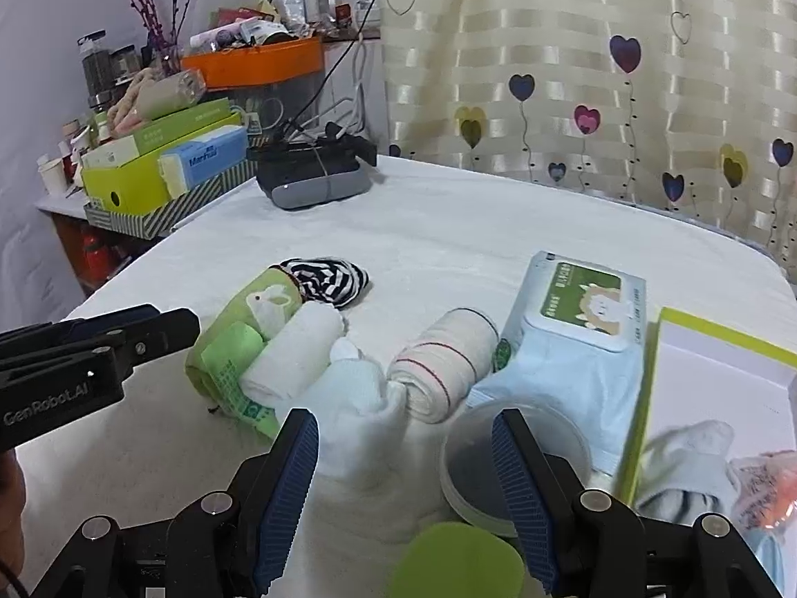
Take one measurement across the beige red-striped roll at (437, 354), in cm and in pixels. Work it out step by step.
True size ≈ 4.4 cm
Edge pixels: (419, 336), (470, 387)
Size in pixels = √((470 − 419)² + (387 − 336)²) = 72 px
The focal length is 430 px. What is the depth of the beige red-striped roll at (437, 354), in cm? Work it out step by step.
Distance = focal length × true size / size in pixels = 430 × 4.4 / 72 = 26.3 cm
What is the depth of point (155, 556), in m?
0.06
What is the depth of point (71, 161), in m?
0.78
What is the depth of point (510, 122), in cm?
63.5
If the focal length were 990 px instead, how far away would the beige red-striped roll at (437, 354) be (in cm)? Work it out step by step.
Distance = focal length × true size / size in pixels = 990 × 4.4 / 72 = 60.5 cm
